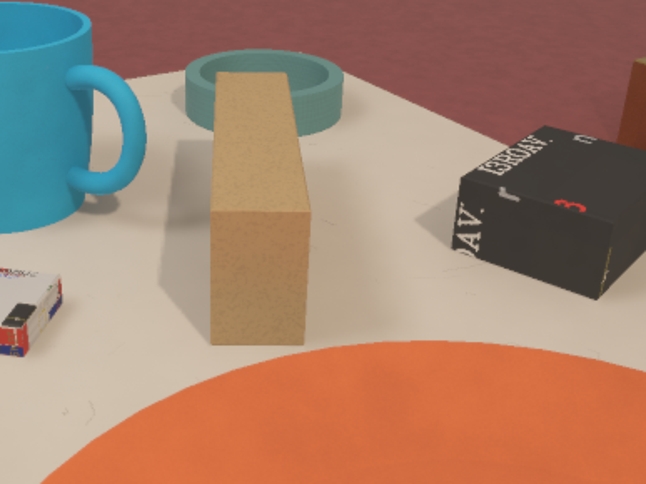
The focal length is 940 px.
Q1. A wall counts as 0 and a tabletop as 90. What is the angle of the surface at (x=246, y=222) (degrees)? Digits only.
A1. 0

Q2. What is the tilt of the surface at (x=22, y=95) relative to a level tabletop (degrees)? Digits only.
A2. 88

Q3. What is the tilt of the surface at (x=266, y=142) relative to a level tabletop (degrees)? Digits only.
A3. 0

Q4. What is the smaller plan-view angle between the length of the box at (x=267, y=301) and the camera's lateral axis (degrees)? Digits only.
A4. 85

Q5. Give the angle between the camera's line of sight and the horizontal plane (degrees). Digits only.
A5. 28

